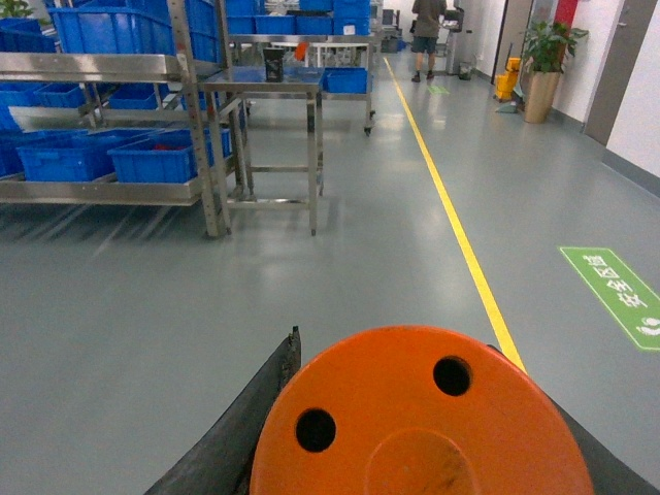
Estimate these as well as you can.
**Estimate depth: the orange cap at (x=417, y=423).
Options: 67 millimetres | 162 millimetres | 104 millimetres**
67 millimetres

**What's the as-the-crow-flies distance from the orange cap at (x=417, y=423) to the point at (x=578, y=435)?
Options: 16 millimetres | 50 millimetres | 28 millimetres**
28 millimetres

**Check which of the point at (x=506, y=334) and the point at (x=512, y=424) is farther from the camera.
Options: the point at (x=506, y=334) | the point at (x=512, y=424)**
the point at (x=506, y=334)

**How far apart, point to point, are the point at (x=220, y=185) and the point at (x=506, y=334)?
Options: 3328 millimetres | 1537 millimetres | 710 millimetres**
1537 millimetres

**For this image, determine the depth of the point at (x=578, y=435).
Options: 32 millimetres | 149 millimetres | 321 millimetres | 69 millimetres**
69 millimetres

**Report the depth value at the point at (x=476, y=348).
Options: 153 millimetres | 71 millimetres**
71 millimetres

